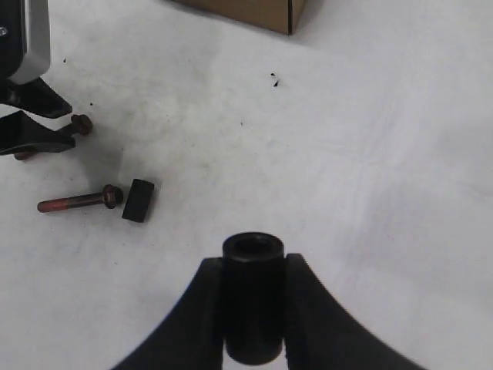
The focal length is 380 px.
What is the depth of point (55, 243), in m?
0.327
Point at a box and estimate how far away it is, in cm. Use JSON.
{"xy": [280, 15], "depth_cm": 32.3}
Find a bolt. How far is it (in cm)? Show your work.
Location: (110, 196)
Endpoints: (48, 200), (123, 196)
Size in the image = √((123 − 48)² + (200 − 196)²) = 75 px
Actual size ≈ 6.7 cm
Depth = focal length × actual size ÷ size in the image = 380 × 6.7 ÷ 75 = 33.9 cm
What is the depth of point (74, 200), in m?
0.325
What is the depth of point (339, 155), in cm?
31.0
